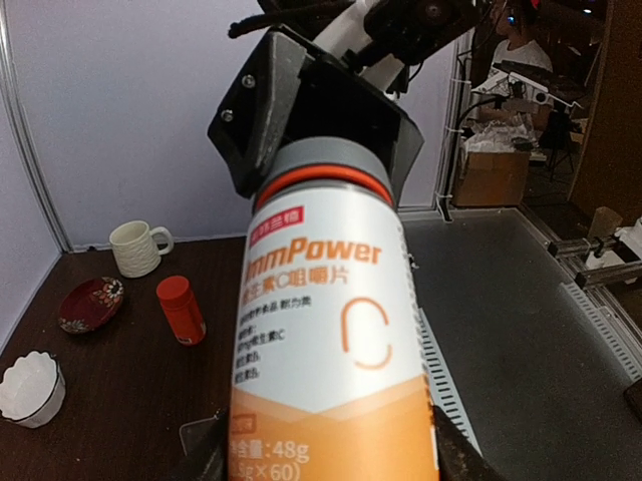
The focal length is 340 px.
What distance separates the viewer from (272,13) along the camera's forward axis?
188 mm

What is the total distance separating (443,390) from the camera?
1.404ft

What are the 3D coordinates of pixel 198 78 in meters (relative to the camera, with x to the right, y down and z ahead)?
(-0.266, -0.349, 0.588)

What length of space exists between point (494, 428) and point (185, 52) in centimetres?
83.0

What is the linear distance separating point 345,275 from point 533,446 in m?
0.46

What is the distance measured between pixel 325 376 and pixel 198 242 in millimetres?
735

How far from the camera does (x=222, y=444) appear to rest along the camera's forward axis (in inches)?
2.75

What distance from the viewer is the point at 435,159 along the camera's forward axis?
0.77m

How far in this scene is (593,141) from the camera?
2.10 meters

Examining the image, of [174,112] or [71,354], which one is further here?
[174,112]

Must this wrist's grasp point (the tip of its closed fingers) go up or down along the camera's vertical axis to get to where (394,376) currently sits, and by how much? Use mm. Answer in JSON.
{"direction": "up", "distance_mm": 28}

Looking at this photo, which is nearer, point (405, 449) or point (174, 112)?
point (405, 449)

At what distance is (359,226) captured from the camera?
8.3 centimetres

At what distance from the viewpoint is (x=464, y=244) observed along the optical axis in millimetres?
711

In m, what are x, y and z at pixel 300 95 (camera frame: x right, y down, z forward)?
(-0.015, -0.079, 0.160)

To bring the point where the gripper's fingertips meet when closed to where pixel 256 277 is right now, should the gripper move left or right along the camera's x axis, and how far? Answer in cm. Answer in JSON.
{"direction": "left", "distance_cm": 1.9}

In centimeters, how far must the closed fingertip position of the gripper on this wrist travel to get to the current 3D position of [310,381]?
4.3

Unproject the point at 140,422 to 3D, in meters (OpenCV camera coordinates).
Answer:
(-0.264, 0.239, 0.380)

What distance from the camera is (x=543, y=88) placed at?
0.48m

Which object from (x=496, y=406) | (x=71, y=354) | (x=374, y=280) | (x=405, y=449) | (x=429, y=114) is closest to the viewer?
(x=405, y=449)

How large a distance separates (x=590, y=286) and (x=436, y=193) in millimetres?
433

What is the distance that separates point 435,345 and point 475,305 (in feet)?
0.41

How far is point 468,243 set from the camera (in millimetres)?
711

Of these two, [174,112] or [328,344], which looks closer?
[328,344]

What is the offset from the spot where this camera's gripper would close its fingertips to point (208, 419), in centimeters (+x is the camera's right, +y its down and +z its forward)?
(-16.3, 17.1, 29.8)

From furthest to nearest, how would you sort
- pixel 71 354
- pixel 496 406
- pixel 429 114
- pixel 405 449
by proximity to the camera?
1. pixel 429 114
2. pixel 71 354
3. pixel 496 406
4. pixel 405 449

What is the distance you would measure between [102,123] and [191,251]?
0.36m
